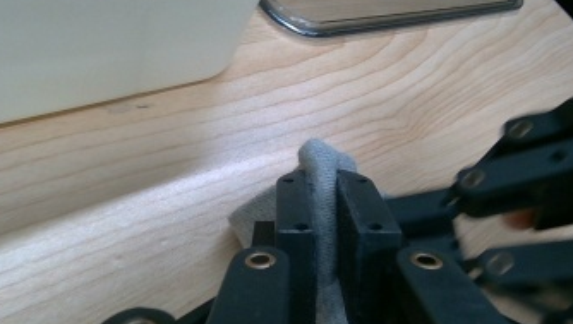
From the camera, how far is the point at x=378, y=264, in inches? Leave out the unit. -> 3.2
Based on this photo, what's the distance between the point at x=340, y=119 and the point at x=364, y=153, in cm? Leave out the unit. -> 3.2
